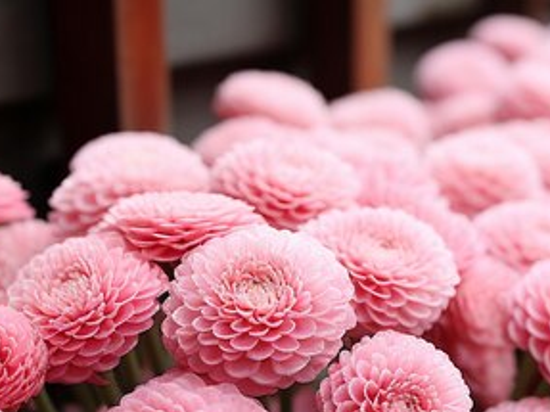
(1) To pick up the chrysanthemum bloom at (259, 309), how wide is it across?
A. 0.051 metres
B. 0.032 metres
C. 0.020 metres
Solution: A
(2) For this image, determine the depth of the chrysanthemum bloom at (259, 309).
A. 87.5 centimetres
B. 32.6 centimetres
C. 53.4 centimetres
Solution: C
